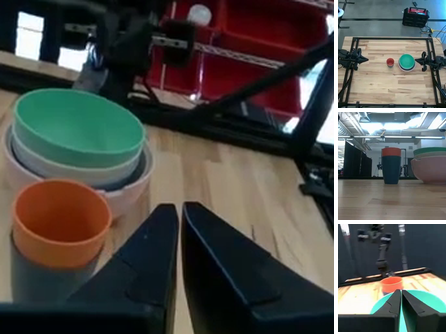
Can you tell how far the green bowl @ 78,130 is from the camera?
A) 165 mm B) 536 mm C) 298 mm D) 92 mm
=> B
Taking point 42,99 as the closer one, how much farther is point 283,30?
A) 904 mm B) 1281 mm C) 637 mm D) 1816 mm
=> D
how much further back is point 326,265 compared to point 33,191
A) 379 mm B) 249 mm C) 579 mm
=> B
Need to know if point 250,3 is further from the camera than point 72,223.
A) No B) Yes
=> B
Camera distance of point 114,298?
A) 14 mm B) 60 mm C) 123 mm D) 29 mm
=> B
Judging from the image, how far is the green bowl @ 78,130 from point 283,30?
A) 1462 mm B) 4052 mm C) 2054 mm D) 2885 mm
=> C
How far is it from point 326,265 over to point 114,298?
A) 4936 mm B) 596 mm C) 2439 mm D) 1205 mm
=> B
